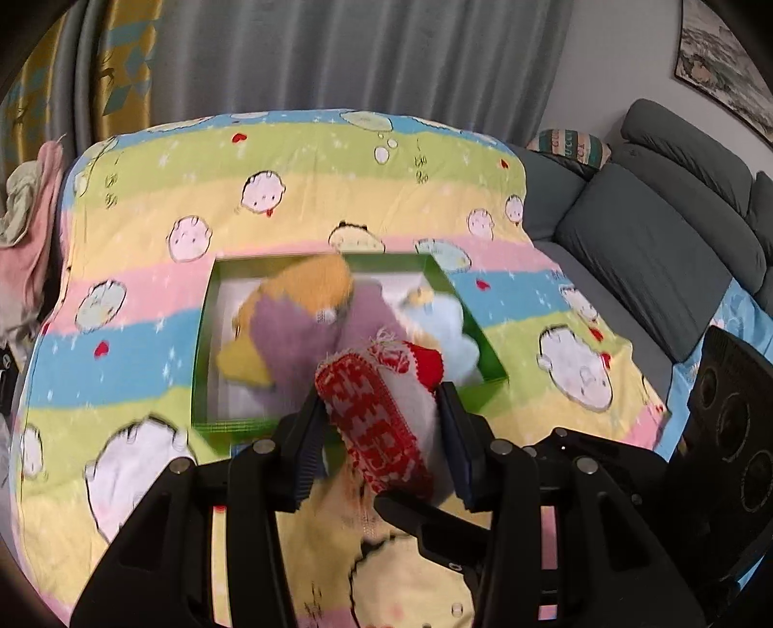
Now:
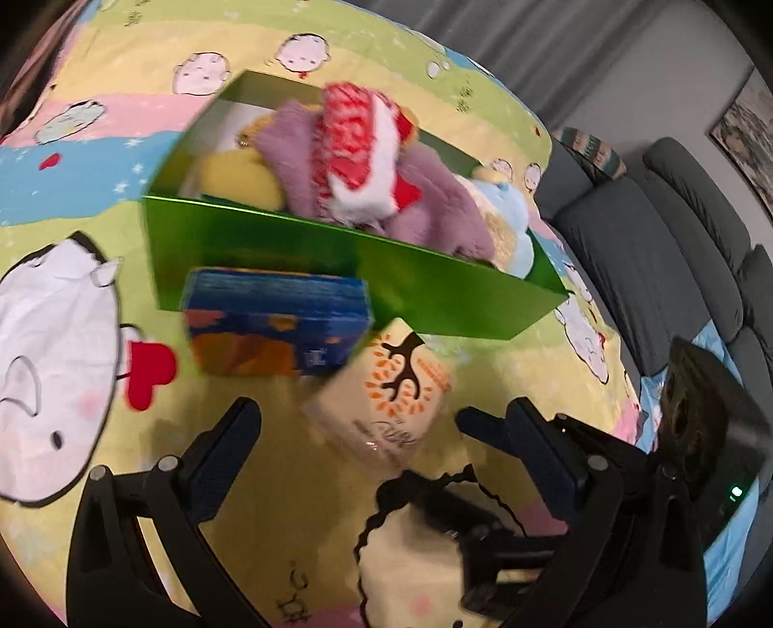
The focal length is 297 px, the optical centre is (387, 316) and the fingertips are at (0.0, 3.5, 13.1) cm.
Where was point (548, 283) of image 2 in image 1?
[492, 371]
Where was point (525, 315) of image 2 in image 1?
[479, 399]
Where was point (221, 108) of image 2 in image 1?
[213, 295]
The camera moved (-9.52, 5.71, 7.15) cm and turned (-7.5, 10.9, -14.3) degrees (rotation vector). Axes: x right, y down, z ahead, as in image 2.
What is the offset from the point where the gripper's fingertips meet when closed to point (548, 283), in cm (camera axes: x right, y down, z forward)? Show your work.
Match in image 1: (492, 371)
Lens distortion: too large to triangulate
Estimated depth ≈ 22.1 cm
Right of the camera ≈ 13.4 cm
Down from the camera ≈ -2.7 cm
From the fingertips = (right, down, depth) - fingertips = (13.4, -2.7, 22.1) - (0.0, 3.5, 13.1) = (13.4, -6.2, 9.0) cm
Is that point where the fingertips would close? no
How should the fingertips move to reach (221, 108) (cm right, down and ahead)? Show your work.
Match in image 1: (213, 295)
Lens distortion: too large to triangulate
Estimated depth ≈ 14.3 cm
Right of the camera ≈ -11.4 cm
Down from the camera ≈ -14.3 cm
From the fingertips = (right, down, depth) - fingertips = (-11.4, -14.3, 14.3) - (0.0, 3.5, 13.1) = (-11.4, -17.8, 1.2) cm
Is that point where the fingertips would close? no
